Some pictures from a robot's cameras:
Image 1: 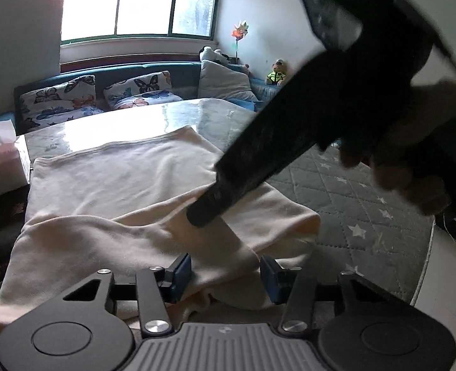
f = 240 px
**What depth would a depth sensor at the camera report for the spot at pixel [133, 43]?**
Close to 214.9 cm.

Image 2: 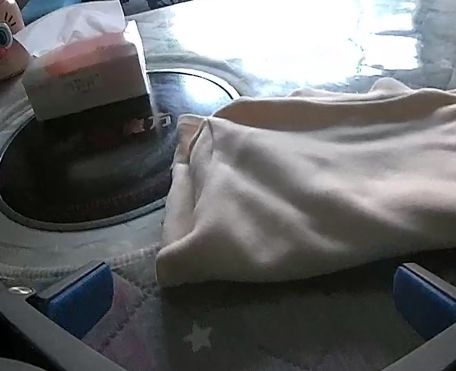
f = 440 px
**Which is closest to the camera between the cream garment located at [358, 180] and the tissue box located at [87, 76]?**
The cream garment, by the look of it.

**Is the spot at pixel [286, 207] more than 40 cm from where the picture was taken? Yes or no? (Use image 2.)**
No

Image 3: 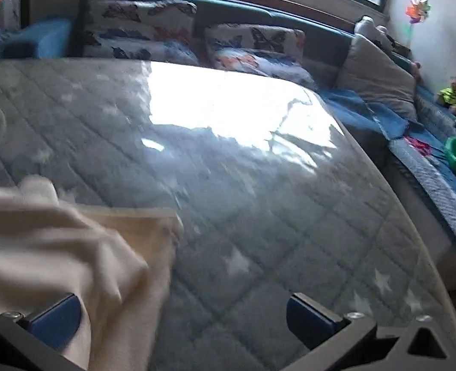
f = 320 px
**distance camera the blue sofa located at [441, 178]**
I'd say 124.4 cm.

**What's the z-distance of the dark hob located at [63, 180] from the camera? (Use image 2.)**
The dark hob located at [63, 180] sits about 34.0 cm away.

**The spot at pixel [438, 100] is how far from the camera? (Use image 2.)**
Approximately 30.1 cm.

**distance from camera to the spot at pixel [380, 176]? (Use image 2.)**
Looks like 25.1 cm.

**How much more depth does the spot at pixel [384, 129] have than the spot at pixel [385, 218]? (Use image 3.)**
Approximately 126.2 cm.

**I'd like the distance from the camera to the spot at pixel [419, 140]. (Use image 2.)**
It's about 27.4 cm away.

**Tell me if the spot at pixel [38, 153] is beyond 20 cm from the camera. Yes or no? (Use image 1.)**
Yes

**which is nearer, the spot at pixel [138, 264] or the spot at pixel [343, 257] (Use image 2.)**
The spot at pixel [343, 257], it seems.

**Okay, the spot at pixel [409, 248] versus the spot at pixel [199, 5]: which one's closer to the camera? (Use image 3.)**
Going with the spot at pixel [409, 248].

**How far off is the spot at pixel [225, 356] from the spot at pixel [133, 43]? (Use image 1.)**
Just about 287.5 cm.

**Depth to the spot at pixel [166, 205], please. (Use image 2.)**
About 27.7 cm from the camera.

